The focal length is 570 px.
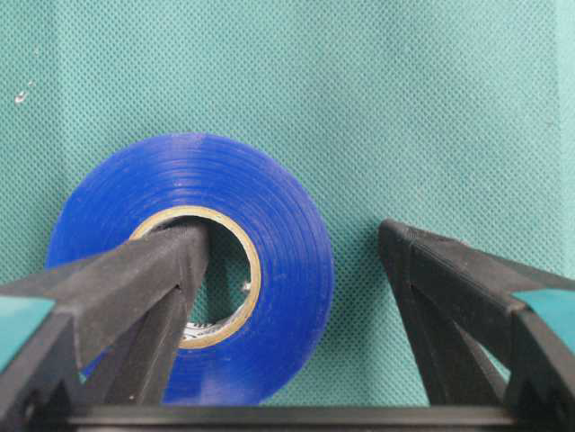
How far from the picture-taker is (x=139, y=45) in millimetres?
165

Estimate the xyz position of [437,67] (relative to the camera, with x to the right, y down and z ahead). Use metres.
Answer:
(0.046, -0.042, 0.164)

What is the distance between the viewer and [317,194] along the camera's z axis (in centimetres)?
16.5

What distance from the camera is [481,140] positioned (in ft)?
0.539

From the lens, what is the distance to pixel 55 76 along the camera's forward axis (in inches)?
6.50

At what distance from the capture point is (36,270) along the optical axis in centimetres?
16.6

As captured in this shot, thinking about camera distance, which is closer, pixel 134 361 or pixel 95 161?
pixel 134 361

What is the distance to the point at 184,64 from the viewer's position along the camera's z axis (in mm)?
165

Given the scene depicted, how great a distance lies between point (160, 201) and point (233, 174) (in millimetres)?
20

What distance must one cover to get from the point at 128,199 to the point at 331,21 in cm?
7.7

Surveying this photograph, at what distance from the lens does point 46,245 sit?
0.166 meters

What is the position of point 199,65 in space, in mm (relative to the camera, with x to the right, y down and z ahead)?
(-23, -42, 165)

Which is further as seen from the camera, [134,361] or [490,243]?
[490,243]

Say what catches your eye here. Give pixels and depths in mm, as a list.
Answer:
- blue tape roll (269, 270): 148 mm

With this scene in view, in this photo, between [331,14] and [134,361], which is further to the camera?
[331,14]

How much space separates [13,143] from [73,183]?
0.021 metres

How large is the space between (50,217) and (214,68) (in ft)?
0.210

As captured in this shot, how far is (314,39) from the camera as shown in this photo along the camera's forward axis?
0.539ft
